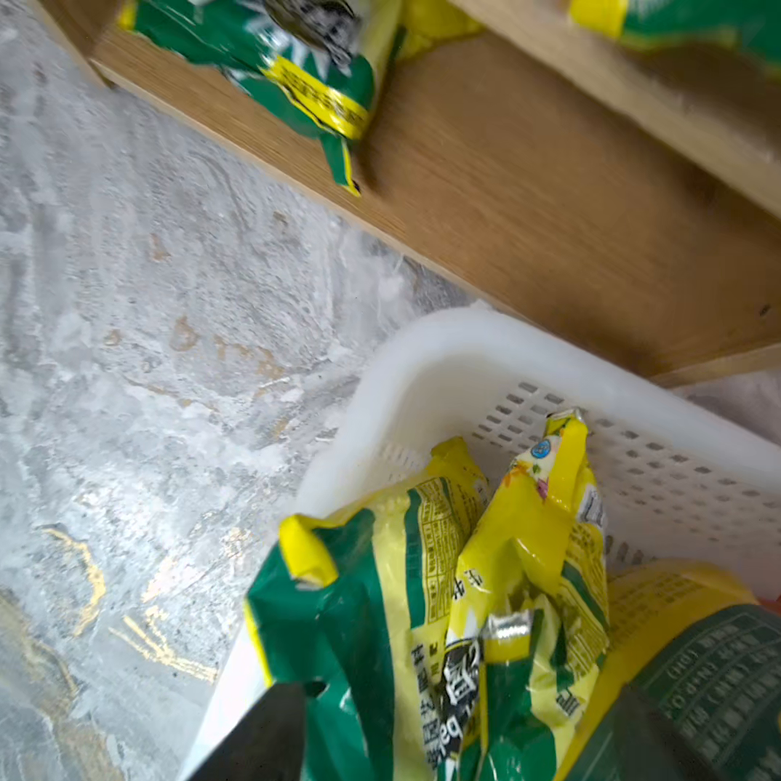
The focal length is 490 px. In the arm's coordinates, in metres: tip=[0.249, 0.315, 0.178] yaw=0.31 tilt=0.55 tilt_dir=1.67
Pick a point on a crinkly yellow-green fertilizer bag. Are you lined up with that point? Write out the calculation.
Crinkly yellow-green fertilizer bag: pixel (353, 586)
Going straight down, the gripper lands at: (437, 603)
Error right in the image ≈ -0.027 m
Error up in the image ≈ 0.010 m
Image right, in the arm's axes = (cos(yaw), sin(yaw)) = (cos(0.31), sin(0.31)) = (0.952, 0.305)
Image up, in the arm's axes = (-sin(yaw), cos(yaw)) = (-0.305, 0.952)
Move = error right × image right + error up × image up = -0.027 × (0.952, 0.305) + 0.010 × (-0.305, 0.952) = (-0.029, 0.001) m
Target = tip + move = (0.249, 0.315) + (-0.029, 0.001) = (0.220, 0.316) m
Distance to move = √((-0.029)² + 0.001²) = 0.029 m
Lined up (within 0.02 m)? 0.029 ≥ 0.02, so no
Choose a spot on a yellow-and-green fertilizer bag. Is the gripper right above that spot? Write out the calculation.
Yellow-and-green fertilizer bag: pixel (527, 619)
Going straight down, the gripper lands at: (437, 603)
Error right in the image ≈ 0.028 m
Error up in the image ≈ -0.002 m
Image right, in the arm's axes = (cos(yaw), sin(yaw)) = (cos(0.31), sin(0.31)) = (0.952, 0.305)
Image up, in the arm's axes = (-sin(yaw), cos(yaw)) = (-0.305, 0.952)
Move = error right × image right + error up × image up = 0.028 × (0.952, 0.305) + (-0.002) × (-0.305, 0.952) = (0.027, 0.007) m
Target = tip + move = (0.249, 0.315) + (0.027, 0.007) = (0.276, 0.322) m
Distance to move = √(0.027² + 0.007²) = 0.028 m
Lined up (within 0.02 m)? 0.028 ≥ 0.02, so no
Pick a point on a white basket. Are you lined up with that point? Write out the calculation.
White basket: pixel (707, 492)
Going straight down, the gripper lands at: (437, 603)
Error right in the image ≈ 0.115 m
Error up in the image ≈ 0.035 m
Image right, in the arm's axes = (cos(yaw), sin(yaw)) = (cos(0.31), sin(0.31)) = (0.952, 0.305)
Image up, in the arm's axes = (-sin(yaw), cos(yaw)) = (-0.305, 0.952)
Move = error right × image right + error up × image up = 0.115 × (0.952, 0.305) + 0.035 × (-0.305, 0.952) = (0.099, 0.068) m
Target = tip + move = (0.249, 0.315) + (0.099, 0.068) = (0.348, 0.383) m
Distance to move = √(0.099² + 0.068²) = 0.120 m
Lined up (within 0.02 m)? 0.120 ≥ 0.02, so no
